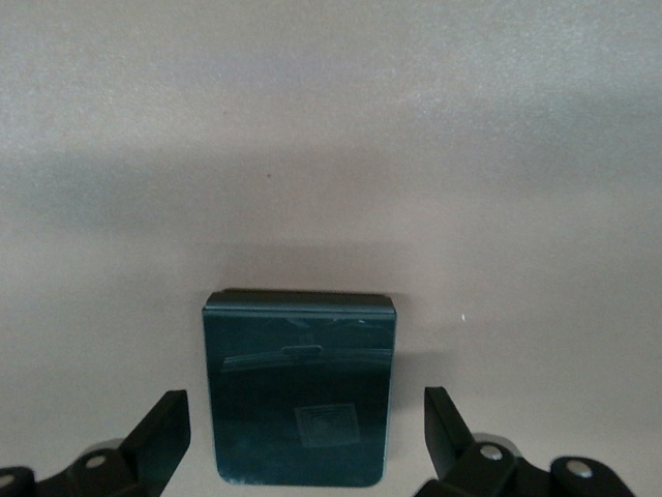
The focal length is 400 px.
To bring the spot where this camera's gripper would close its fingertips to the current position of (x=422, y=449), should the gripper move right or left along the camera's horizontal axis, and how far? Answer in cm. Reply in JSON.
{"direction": "right", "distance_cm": 5.1}

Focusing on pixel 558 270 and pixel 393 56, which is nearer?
pixel 393 56

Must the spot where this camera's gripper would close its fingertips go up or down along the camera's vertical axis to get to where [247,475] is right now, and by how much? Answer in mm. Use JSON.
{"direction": "down", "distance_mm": 32}

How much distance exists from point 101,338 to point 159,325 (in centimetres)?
2.6

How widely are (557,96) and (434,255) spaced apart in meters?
0.068

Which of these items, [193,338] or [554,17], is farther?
[193,338]

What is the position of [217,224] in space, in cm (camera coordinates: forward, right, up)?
(14.9, -4.3, 1.0)

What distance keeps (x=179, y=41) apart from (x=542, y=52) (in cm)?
12.0

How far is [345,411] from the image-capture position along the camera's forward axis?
0.497ft

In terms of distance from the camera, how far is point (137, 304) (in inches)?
6.26

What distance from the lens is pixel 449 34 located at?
12.9cm

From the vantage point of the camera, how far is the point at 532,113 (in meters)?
0.136

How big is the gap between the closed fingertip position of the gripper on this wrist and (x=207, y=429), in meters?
0.050

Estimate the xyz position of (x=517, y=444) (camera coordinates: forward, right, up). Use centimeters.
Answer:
(17.6, 8.2, -8.6)

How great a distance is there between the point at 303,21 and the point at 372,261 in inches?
3.37

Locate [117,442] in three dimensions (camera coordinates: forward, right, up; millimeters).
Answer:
(177, -97, -86)

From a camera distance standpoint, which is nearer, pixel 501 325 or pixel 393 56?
pixel 393 56

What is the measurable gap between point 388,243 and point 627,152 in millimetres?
89

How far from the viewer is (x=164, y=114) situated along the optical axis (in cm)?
13.8

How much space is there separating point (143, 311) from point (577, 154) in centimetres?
17.3

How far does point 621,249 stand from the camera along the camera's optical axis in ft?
0.490

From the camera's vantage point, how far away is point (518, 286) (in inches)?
6.08

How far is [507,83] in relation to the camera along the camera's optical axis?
0.437ft

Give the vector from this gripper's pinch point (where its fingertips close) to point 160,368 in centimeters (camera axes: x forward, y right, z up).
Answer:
(0.4, -6.2, 1.0)

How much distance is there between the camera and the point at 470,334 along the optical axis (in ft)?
0.528
